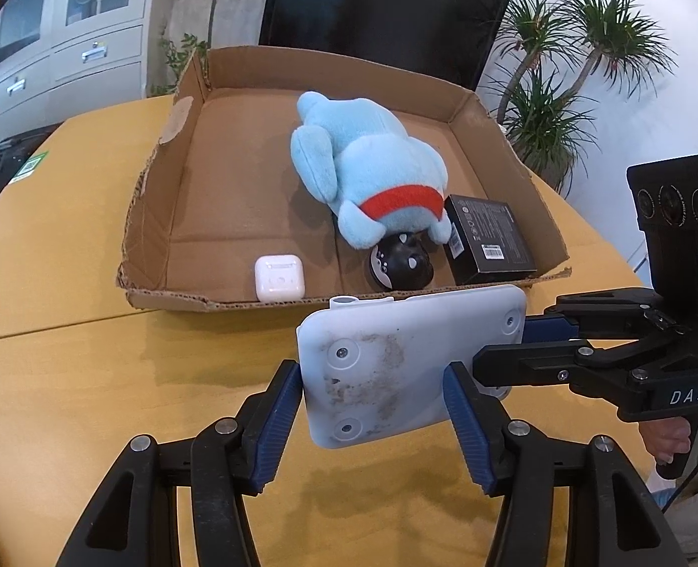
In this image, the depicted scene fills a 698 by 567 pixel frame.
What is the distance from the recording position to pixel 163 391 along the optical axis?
0.712 feet

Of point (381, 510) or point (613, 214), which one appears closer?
point (381, 510)

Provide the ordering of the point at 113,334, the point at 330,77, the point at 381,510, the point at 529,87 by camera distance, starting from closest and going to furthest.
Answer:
the point at 381,510, the point at 113,334, the point at 330,77, the point at 529,87

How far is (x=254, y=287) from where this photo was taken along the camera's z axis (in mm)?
294

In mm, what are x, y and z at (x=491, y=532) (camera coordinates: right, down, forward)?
(116, 210, 180)

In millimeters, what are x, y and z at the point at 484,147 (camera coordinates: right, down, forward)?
(229, -235, 468)

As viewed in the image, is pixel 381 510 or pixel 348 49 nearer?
pixel 381 510

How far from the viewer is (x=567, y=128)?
3.963 feet

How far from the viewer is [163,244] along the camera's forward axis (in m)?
0.273

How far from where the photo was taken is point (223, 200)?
324mm

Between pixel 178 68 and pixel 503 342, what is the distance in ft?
5.028

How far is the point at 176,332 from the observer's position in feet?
0.833

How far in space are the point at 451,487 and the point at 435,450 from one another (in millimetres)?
37

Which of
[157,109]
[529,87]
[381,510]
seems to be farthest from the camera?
[529,87]

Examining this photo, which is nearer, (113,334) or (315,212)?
(113,334)

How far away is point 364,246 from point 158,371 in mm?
213

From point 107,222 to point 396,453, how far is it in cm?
43.1

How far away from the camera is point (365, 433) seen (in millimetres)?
130

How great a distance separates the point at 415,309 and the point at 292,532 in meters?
0.185

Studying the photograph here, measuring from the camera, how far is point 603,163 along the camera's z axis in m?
1.313

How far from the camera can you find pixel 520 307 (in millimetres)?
132

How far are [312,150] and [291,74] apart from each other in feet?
0.774

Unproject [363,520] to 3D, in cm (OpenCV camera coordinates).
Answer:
(0.8, 17.5, 18.4)
